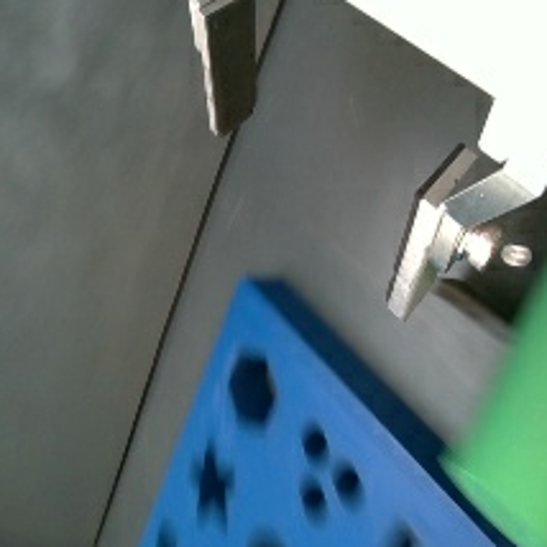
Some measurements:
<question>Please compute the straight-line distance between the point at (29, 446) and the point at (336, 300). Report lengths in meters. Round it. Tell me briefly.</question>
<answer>The point at (336, 300) lies at a distance from the point at (29, 446) of about 0.33 meters.</answer>
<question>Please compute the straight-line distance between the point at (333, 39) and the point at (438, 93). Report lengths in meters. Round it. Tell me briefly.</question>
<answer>The point at (438, 93) lies at a distance from the point at (333, 39) of about 0.09 meters.</answer>
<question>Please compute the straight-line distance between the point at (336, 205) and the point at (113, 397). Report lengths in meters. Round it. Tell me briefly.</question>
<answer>The point at (113, 397) lies at a distance from the point at (336, 205) of about 0.27 meters.</answer>
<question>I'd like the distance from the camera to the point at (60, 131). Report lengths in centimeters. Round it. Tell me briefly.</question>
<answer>From where the picture was taken, the point at (60, 131) is about 33 centimeters away.</answer>
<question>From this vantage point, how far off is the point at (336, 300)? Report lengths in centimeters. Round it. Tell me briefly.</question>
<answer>In camera coordinates, the point at (336, 300) has a depth of 30 centimeters.</answer>
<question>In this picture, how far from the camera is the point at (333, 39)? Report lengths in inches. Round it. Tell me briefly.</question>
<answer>Looking through the camera, the point at (333, 39) is about 12 inches away.</answer>
